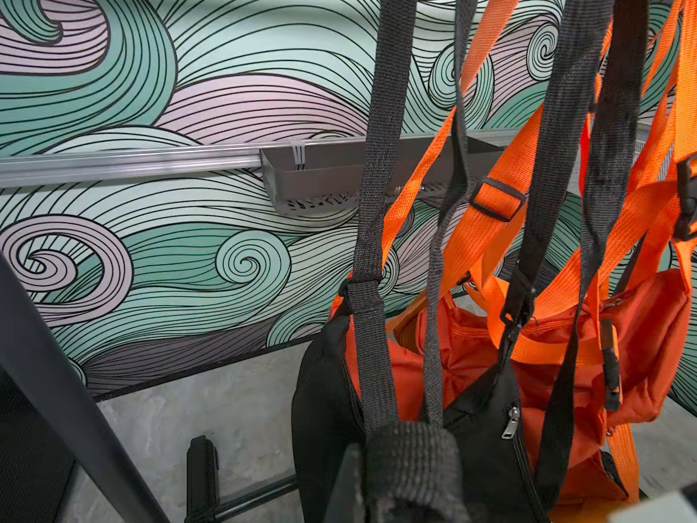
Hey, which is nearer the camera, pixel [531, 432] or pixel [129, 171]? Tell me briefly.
It looks like pixel [531, 432] is nearer.
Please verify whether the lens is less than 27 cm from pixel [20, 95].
No
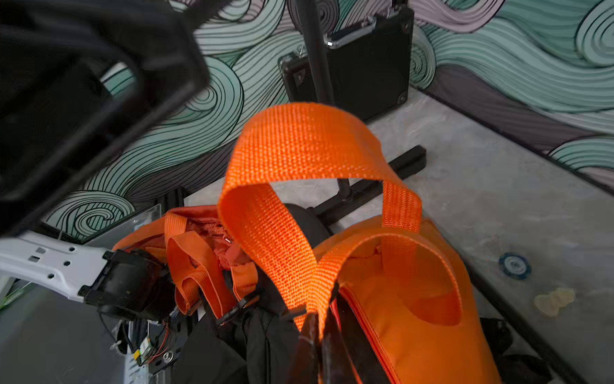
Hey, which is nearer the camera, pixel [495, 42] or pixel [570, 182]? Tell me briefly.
It looks like pixel [570, 182] is nearer.
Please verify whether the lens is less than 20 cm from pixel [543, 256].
No
